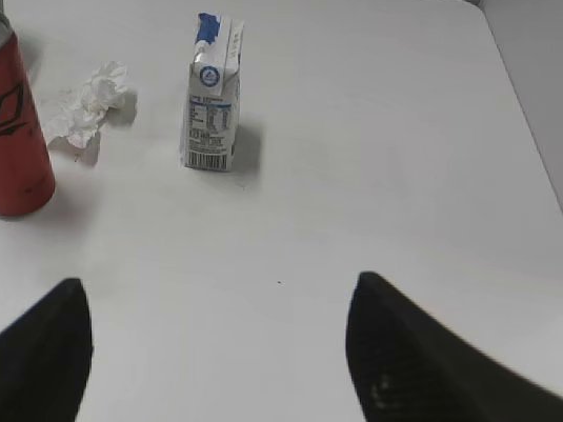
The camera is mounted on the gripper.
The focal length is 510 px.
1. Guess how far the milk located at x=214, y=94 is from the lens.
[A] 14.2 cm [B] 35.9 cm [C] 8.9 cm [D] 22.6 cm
B
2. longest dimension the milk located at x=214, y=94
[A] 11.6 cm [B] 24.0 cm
A
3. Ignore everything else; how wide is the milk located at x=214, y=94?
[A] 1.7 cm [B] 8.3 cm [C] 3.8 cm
C
